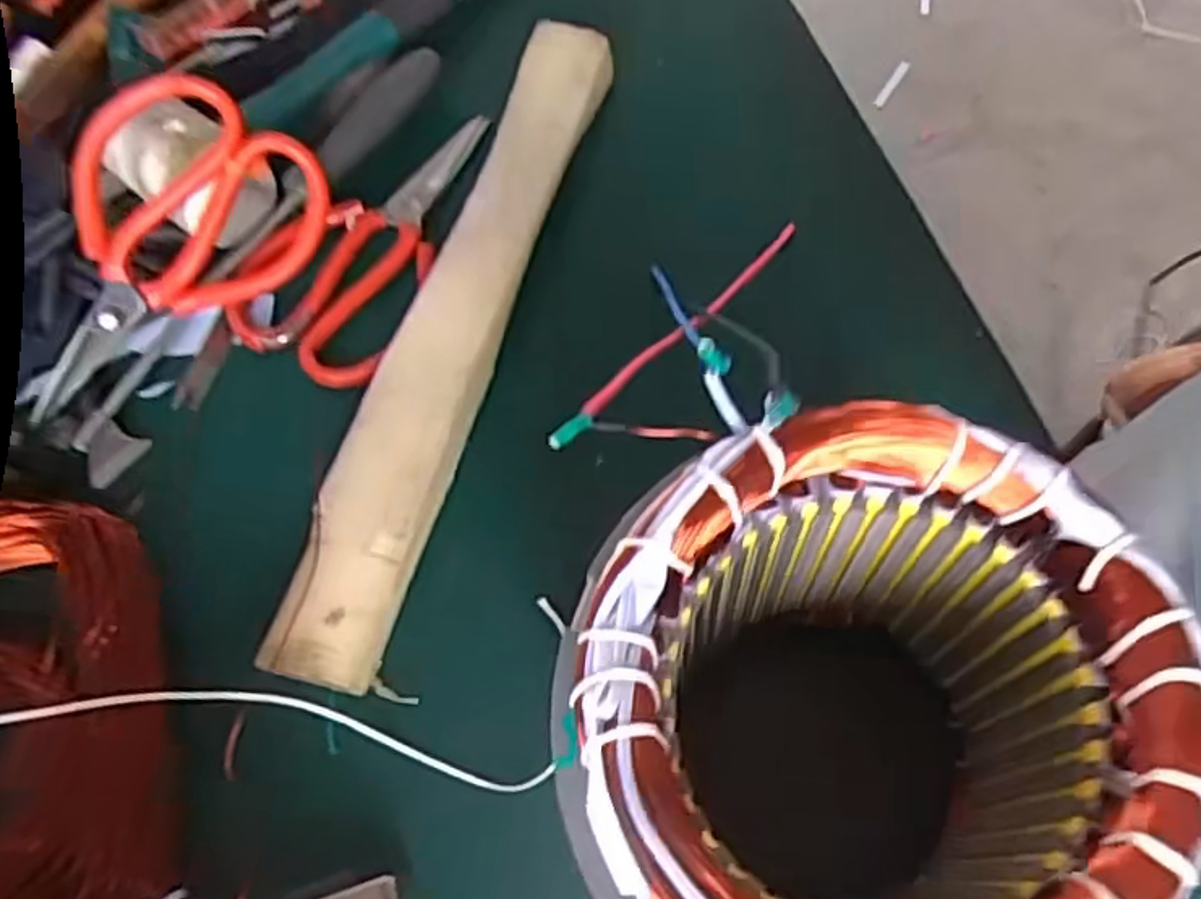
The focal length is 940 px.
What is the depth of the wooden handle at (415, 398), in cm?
42.1
